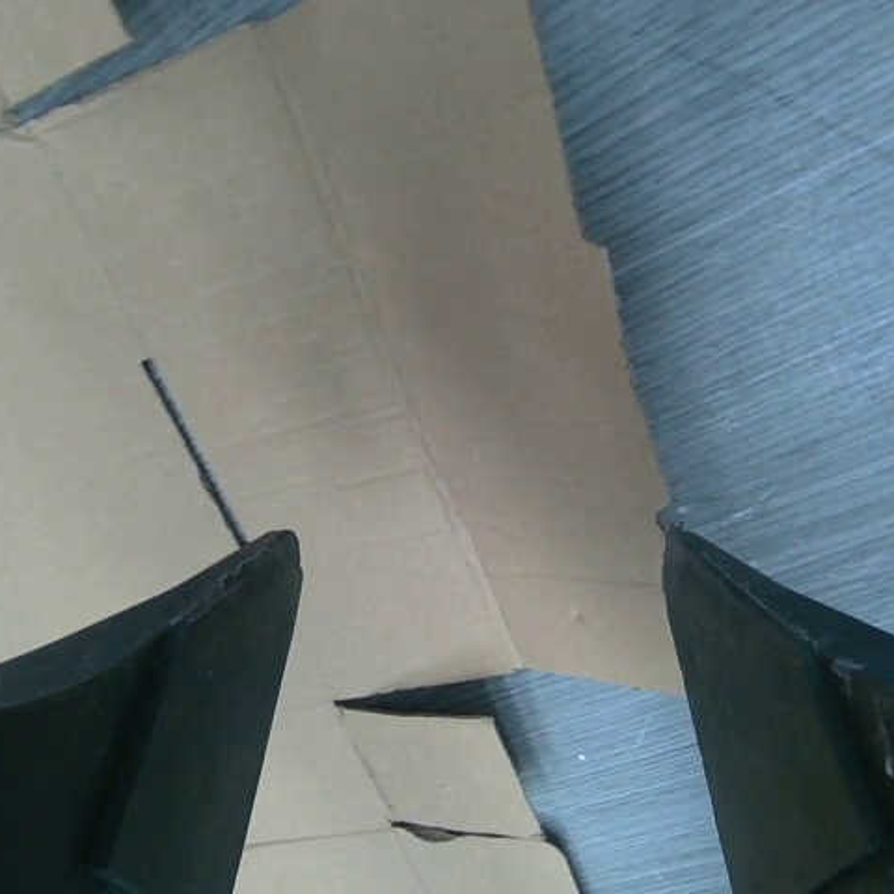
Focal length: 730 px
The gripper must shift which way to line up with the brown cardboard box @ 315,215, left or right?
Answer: The brown cardboard box @ 315,215? left.
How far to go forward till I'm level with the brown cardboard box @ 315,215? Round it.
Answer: Roughly 0.07 m.
